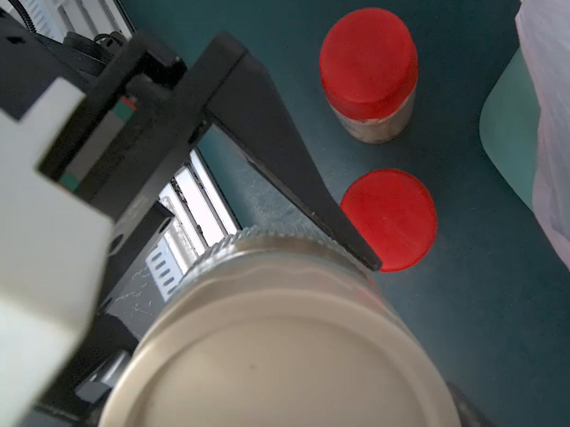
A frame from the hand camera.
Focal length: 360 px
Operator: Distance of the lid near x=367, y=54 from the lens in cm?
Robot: 25.8
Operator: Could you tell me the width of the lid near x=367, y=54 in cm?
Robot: 6.7
